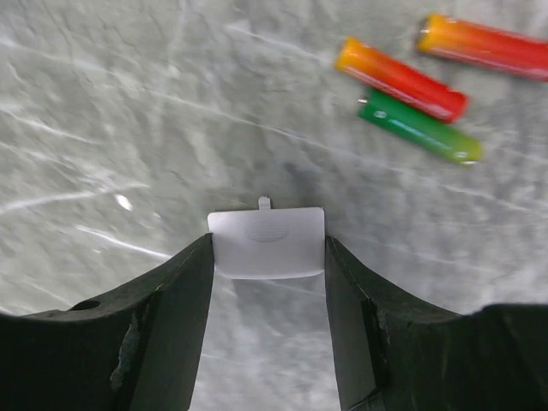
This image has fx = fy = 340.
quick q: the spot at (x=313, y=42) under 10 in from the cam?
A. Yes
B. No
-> A
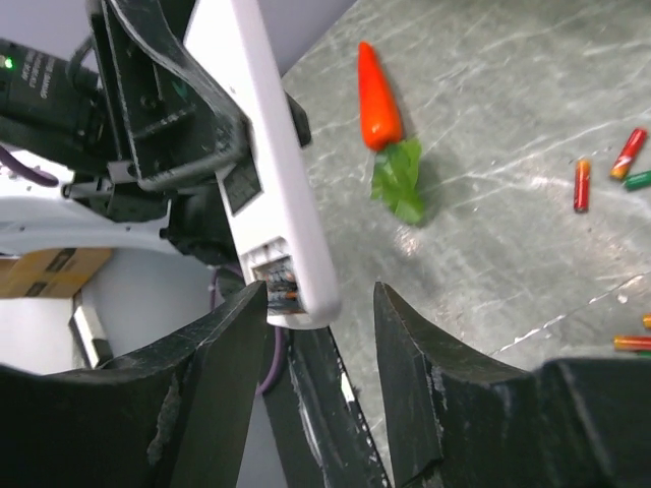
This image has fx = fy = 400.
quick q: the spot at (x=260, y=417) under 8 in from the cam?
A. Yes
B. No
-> B
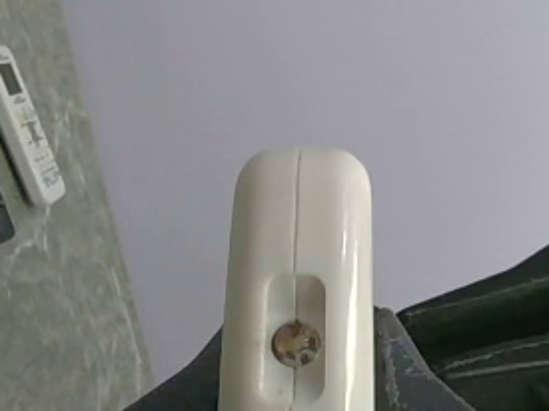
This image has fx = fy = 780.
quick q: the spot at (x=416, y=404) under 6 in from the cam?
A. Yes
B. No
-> A
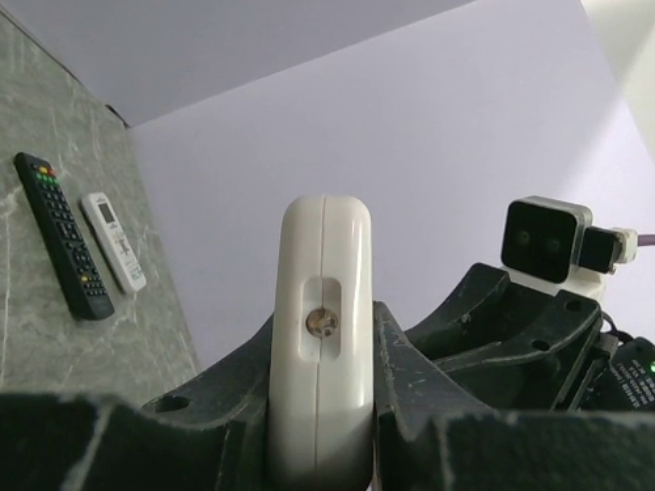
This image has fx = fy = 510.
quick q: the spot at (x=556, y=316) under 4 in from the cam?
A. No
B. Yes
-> A
